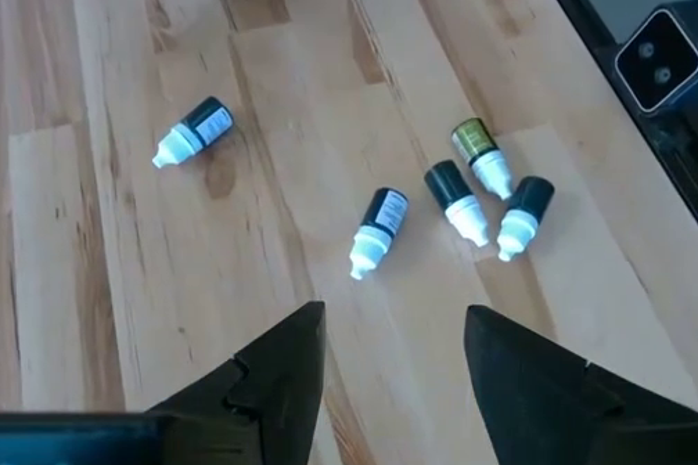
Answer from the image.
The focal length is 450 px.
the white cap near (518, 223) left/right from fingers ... Right: 70 mm
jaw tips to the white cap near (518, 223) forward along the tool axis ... 126 mm
